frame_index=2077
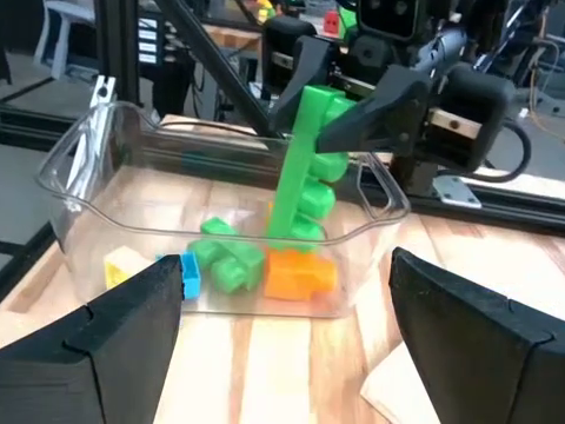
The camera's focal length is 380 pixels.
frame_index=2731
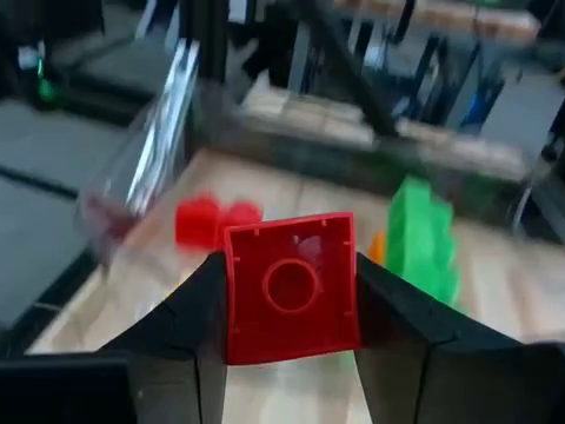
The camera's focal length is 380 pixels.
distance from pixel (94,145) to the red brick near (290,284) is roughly 193 centimetres
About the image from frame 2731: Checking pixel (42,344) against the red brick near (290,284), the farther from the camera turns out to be pixel (42,344).
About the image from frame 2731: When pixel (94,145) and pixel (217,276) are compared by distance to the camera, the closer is pixel (217,276).
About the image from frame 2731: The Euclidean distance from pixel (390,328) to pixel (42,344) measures 22 centimetres.
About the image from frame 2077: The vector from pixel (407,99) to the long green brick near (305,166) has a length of 8 centimetres.
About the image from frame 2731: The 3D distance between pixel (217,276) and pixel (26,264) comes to 140 centimetres.
